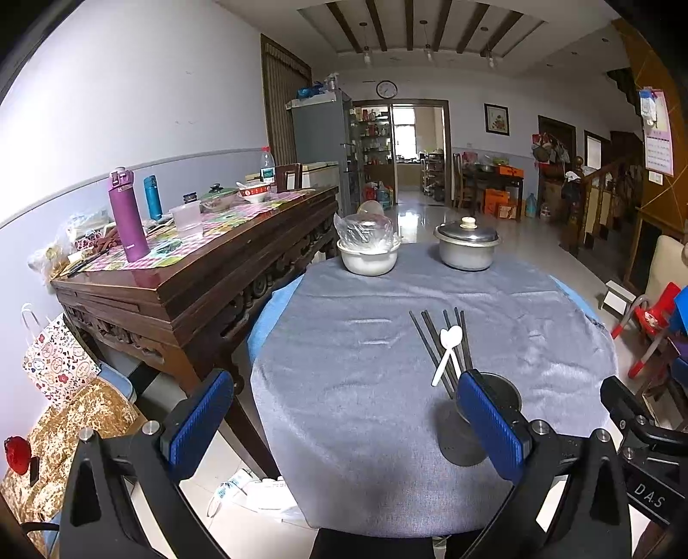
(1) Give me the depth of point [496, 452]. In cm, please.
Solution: 7.2 cm
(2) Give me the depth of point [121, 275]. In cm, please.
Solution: 38.2 cm
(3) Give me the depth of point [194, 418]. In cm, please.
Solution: 7.7 cm
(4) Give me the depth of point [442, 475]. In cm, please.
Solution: 25.0 cm
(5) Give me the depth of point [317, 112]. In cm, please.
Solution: 254.2 cm
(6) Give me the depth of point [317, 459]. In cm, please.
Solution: 29.2 cm
